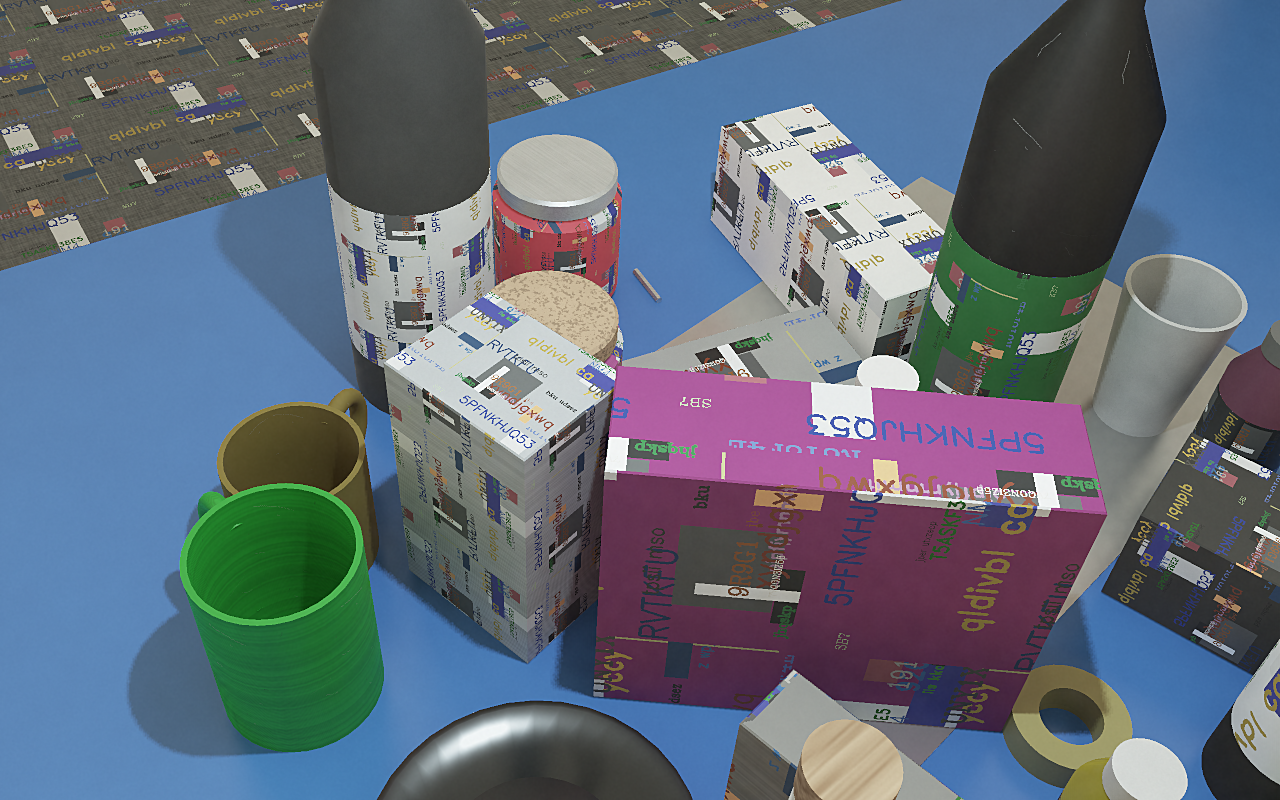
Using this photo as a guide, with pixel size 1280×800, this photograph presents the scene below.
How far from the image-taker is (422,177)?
65.4 centimetres

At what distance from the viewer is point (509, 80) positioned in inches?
85.06

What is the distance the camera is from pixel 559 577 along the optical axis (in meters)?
0.640

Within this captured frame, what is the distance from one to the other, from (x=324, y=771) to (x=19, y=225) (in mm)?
1479

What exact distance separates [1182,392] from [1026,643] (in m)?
0.256

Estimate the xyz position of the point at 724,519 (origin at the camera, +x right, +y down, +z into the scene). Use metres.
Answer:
(0.036, 0.051, 0.544)

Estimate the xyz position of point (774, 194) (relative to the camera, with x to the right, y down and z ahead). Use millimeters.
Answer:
(88, -134, 837)

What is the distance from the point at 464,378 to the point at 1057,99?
306 mm

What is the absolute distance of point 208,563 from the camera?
597 millimetres

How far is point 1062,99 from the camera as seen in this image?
0.602 meters

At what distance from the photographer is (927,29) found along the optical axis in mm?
1143

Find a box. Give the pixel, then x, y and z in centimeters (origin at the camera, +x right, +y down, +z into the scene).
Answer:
(826, 227), at (11.6, -10.7, 80.1)

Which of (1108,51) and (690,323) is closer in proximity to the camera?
(1108,51)

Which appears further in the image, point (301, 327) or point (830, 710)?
point (301, 327)

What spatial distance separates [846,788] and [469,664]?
32.6cm

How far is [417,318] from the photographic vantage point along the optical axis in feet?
2.364

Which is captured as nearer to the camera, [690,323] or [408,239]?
[408,239]

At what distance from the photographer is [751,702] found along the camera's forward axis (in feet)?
2.116
